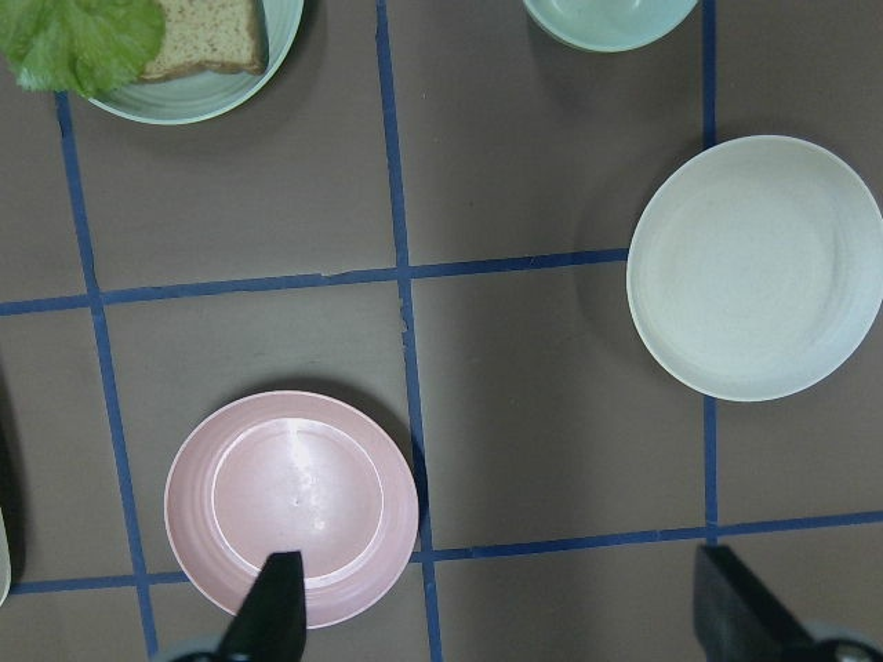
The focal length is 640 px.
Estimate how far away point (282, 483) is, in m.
0.53
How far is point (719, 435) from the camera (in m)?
0.53
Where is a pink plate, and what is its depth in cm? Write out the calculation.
Position in the image: (286, 469)
Edges: (167, 485), (416, 528)
Apparent size = sqrt((416 - 167)^2 + (528 - 485)^2) = 253 px
Physical size: about 20.6 cm
Depth = focal length * physical size / apparent size = 640 * 20.6 / 253 = 52.1 cm
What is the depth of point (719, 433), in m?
0.53
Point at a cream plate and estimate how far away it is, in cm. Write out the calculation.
Position in the image: (755, 276)
Edges: (754, 137), (754, 400)
Apparent size = 400 - 137 = 263 px
Physical size: about 20.2 cm
Depth = focal length * physical size / apparent size = 640 * 20.2 / 263 = 49.2 cm
